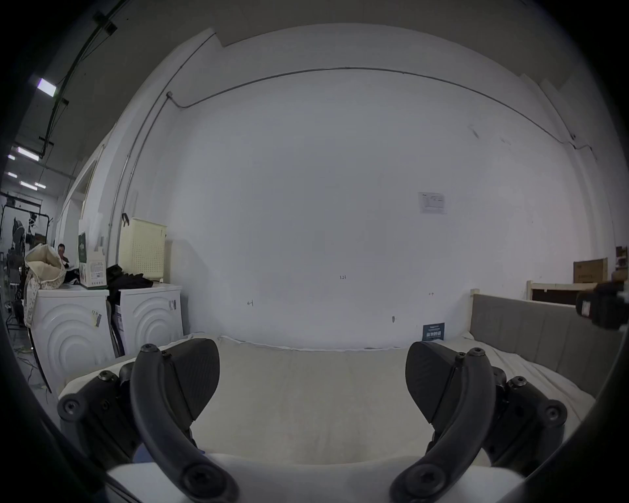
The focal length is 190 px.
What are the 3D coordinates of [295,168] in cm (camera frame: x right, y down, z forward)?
(-14.9, -62.8, 130.6)

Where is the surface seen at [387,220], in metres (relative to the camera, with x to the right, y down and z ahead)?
(0.490, -0.213, 1.185)

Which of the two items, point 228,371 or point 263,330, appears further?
point 263,330

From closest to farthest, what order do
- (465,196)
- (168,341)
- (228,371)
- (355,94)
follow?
(228,371), (168,341), (465,196), (355,94)

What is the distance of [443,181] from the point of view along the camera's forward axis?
1.150m

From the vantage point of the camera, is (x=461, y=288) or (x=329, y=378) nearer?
(x=329, y=378)

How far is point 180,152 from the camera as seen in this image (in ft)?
5.084

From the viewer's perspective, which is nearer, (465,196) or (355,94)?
(465,196)

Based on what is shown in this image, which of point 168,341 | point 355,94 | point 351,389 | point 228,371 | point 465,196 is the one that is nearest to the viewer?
point 351,389

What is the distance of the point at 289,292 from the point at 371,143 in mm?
1265

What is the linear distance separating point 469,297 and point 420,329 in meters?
0.446

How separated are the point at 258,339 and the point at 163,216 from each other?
5.060 ft

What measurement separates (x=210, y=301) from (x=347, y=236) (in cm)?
115.8

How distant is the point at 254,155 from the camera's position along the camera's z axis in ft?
4.506

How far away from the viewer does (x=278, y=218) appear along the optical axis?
50.62 inches

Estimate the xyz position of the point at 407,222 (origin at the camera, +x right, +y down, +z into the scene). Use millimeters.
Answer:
(631, -205, 1166)

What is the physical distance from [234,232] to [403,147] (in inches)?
58.31

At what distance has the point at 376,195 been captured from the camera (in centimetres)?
121.0

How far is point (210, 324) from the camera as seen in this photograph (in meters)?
1.286

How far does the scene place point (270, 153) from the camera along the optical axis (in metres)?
1.352

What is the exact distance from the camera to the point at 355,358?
0.934m

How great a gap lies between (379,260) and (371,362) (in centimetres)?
63.1

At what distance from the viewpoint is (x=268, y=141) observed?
1.369 m
